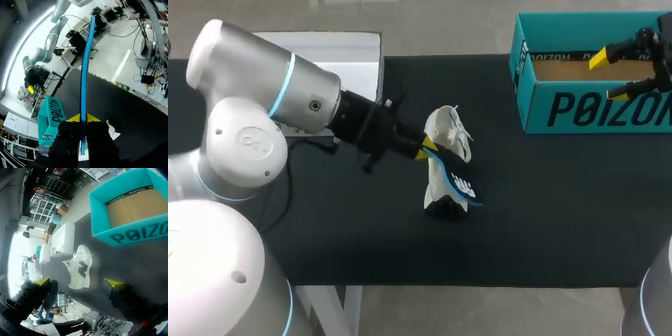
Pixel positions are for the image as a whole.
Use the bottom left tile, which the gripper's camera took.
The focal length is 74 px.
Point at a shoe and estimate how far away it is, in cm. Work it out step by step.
Location: (79, 266)
Edges: (76, 252), (84, 287)
Apparent size = sqrt((84 - 76)**2 + (287 - 252)**2) = 36 px
Physical size ~ 22.3 cm
Depth = focal length * physical size / apparent size = 74 * 22.3 / 36 = 45.8 cm
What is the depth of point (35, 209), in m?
3.029
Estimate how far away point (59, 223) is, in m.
3.474
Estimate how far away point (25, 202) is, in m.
3.145
